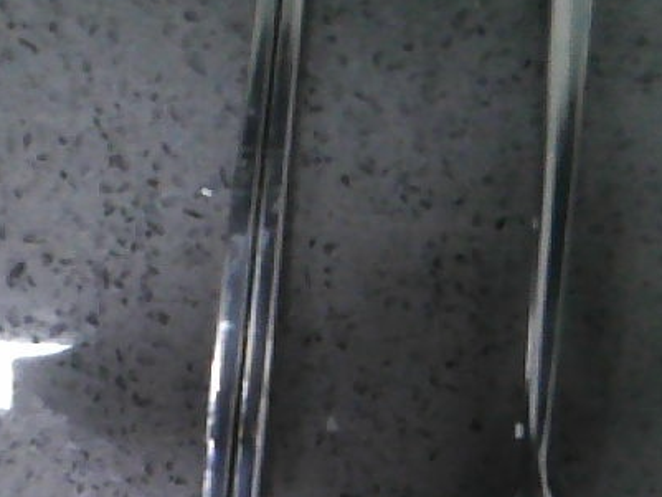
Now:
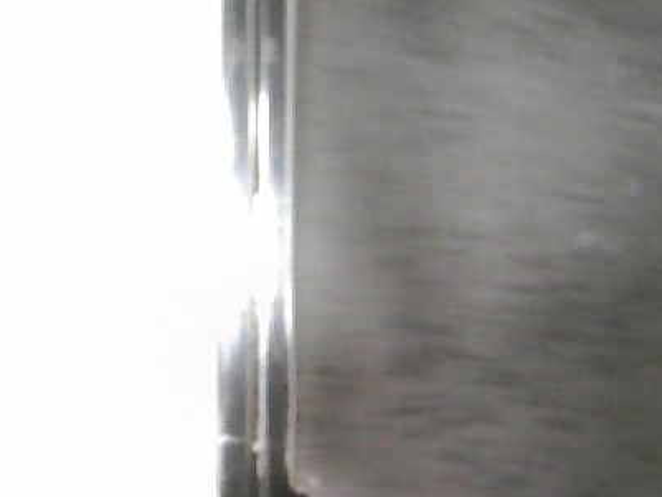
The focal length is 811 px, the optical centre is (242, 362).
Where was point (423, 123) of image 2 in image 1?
out of view
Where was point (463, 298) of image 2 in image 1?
[54, 201]
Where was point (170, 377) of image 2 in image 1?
out of view
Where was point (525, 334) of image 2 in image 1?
[119, 231]
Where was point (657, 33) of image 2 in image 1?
out of view
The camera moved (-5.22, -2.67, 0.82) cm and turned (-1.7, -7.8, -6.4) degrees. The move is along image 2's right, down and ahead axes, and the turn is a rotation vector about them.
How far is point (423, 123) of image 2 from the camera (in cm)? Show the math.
In image 1: out of view, so can't triangulate
Depth by eye ≈ 14.6 cm
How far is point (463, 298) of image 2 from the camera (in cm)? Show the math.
In image 1: (54, 201)
Lens distortion: small
Corrected for the turn = (54, 201) rotated by (1.7, 7.8, 6.4) degrees = (186, 166)
Disparity in x = 186 − 463 = -277 px
Pixels from centre = 186 − 242 = -56 px
Depth = (focal length × move right − pixels from centre × move ahead) / disparity = (811 × (-5.22) − (-56) × 0.82) / (-277) = (-4233.42 − (-45.92)) / (-277) = -4187.5 / (-277) = 15.1 cm
